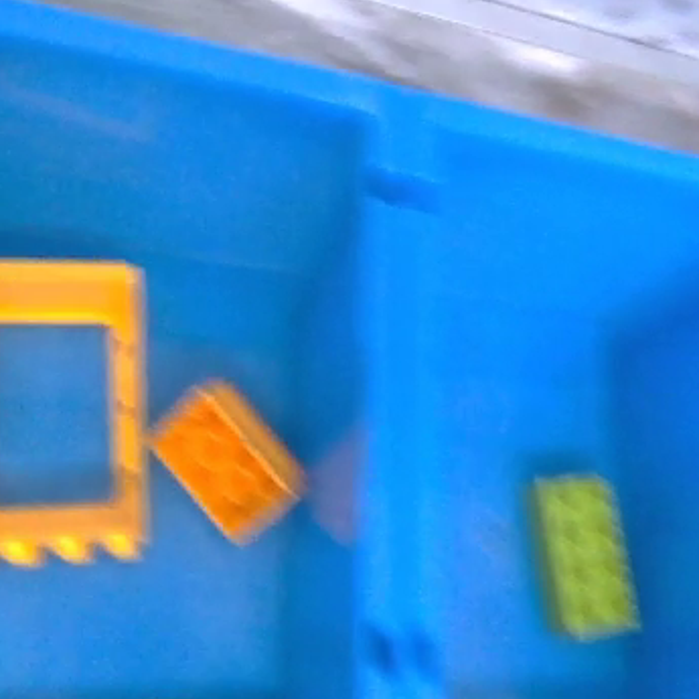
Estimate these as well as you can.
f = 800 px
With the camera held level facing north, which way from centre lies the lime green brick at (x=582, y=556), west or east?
east

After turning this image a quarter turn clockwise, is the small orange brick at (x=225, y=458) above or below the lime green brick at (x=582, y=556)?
above

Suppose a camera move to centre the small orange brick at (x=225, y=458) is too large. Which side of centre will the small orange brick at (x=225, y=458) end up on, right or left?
right

